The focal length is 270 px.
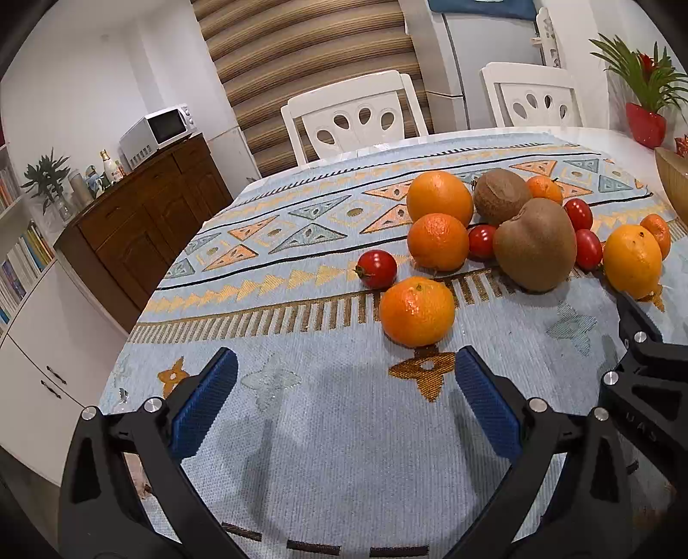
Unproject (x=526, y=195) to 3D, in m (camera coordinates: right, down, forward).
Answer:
(0.148, -0.065, 0.172)

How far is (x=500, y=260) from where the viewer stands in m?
0.152

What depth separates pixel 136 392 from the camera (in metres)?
0.175

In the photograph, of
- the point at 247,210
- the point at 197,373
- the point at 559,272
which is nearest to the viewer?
the point at 559,272

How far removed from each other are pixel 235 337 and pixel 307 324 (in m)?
0.063

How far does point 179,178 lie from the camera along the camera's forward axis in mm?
1223

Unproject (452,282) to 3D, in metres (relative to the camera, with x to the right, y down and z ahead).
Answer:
(0.077, 0.005, 0.180)

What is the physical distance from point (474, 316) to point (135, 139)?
5.724ft

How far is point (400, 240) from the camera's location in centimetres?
23.2

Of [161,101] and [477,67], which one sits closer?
[477,67]

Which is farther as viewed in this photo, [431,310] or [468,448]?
[431,310]

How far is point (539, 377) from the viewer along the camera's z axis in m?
0.107

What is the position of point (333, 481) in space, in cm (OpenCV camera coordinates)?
(-0.6, 10.2, 10.3)

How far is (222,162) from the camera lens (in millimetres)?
1670

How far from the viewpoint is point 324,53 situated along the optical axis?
123.8cm

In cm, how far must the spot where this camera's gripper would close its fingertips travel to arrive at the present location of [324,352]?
4.1

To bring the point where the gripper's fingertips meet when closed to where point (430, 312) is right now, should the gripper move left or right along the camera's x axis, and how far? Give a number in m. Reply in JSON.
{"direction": "right", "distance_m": 0.046}

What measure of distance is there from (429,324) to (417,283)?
0.025m

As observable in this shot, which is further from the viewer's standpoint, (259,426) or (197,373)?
(197,373)

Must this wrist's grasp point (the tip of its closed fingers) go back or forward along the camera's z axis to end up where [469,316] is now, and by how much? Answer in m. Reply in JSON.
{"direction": "forward", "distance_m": 0.024}

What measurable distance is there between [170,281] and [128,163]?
4.909ft

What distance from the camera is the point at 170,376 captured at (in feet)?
0.601

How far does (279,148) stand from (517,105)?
156.5 centimetres

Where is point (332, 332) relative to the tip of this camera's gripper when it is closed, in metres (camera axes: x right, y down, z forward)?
(-0.008, 0.003, 0.047)

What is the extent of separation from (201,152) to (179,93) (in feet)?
1.846

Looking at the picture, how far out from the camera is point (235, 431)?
5.31 inches

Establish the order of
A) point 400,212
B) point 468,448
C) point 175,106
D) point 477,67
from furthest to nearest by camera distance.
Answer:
point 175,106 > point 477,67 > point 400,212 > point 468,448
